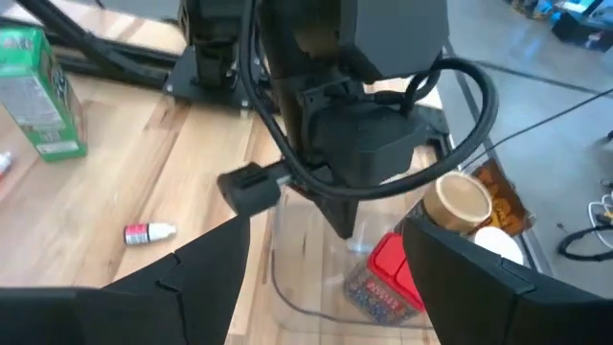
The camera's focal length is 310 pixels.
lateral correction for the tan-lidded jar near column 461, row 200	Right
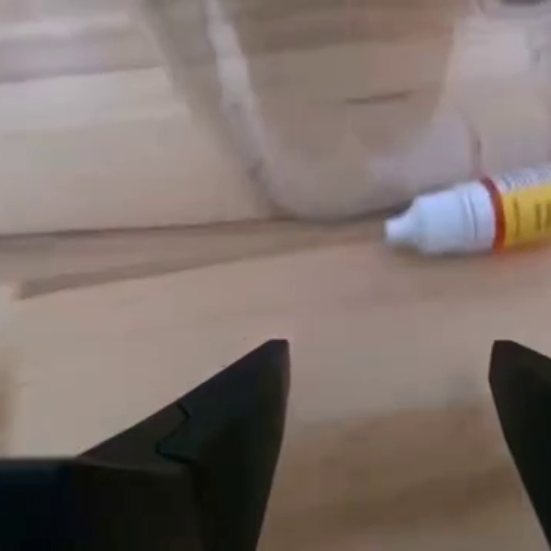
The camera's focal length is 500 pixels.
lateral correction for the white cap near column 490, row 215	Right
